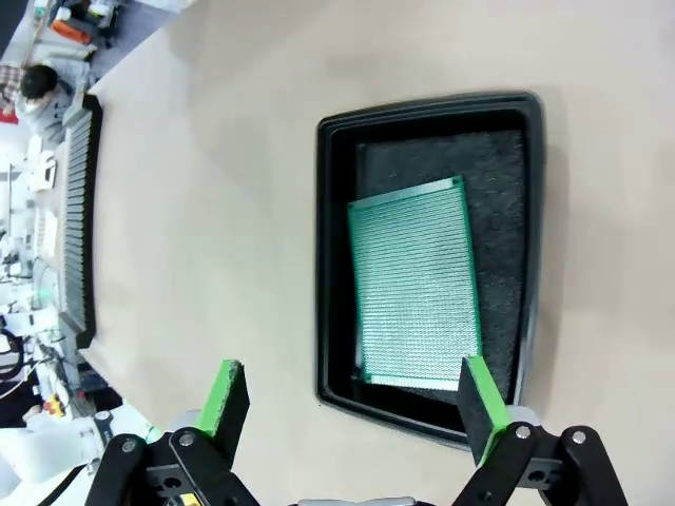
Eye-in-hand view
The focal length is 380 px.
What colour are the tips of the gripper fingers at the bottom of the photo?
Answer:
The inner faces of the gripper fingertips are bright green.
Estimate the distance that separates pixel (302, 257) and the black tray seen at (334, 265). Use centimeters.
Answer:
Approximately 5.9 cm.
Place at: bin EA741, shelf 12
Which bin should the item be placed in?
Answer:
It should go in bin EA741.
In terms of distance to the camera, which is greater: the black tray seen at (334, 265) or pixel (477, 322)?
Answer:
The black tray seen at (334, 265).
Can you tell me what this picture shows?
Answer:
A green perforated circuit board lies in a black tray on a beige surface, with two green-tipped black gripper fingers in front and a cluttered workspace with a person in the background.
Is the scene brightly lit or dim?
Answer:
The scene is brightly lit.
dist the PCB seen at (413, 283) to pixel (477, 322), in centimeters?
Answer:
Approximately 4.4 cm.
